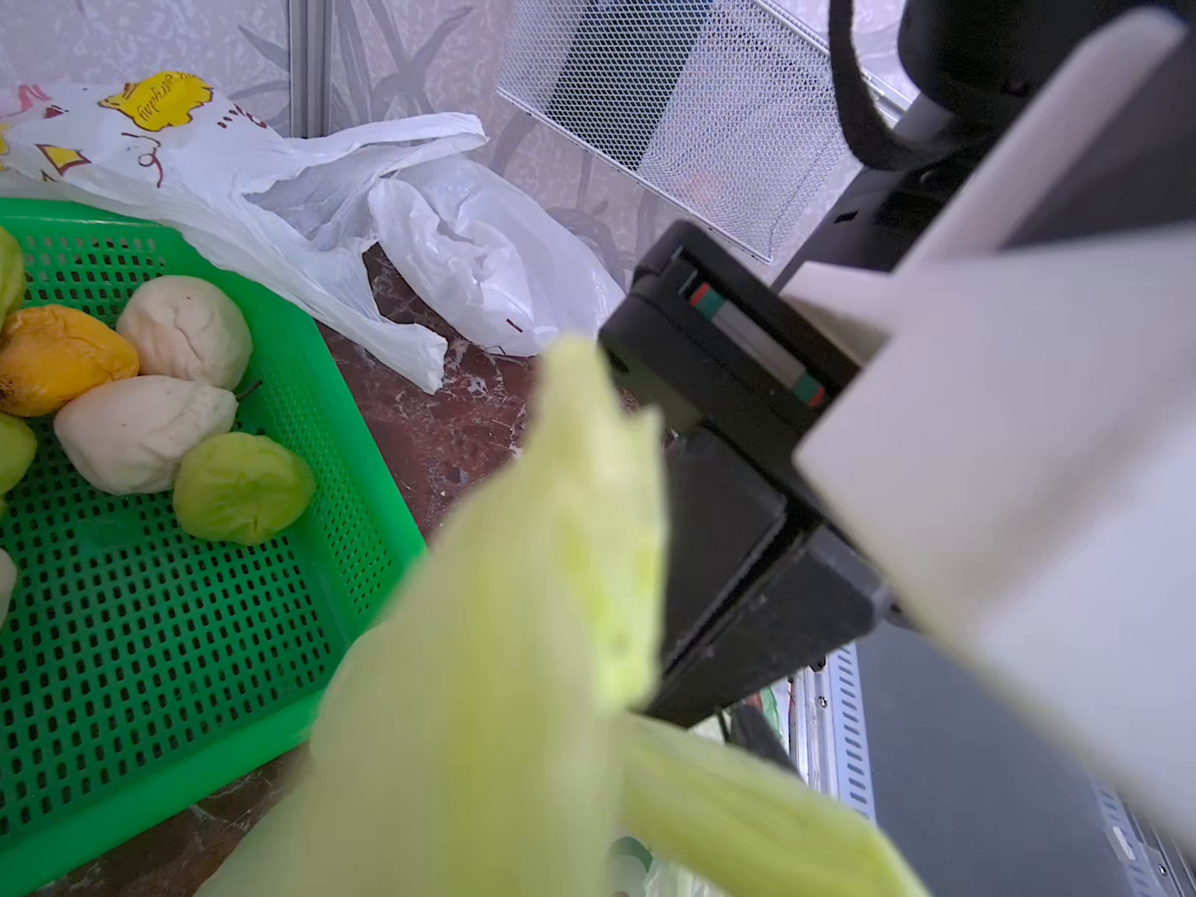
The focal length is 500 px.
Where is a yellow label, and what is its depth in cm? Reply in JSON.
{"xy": [155, 102], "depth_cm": 34.7}
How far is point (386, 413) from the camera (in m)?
0.469
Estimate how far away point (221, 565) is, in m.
0.331
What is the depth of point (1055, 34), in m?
0.085
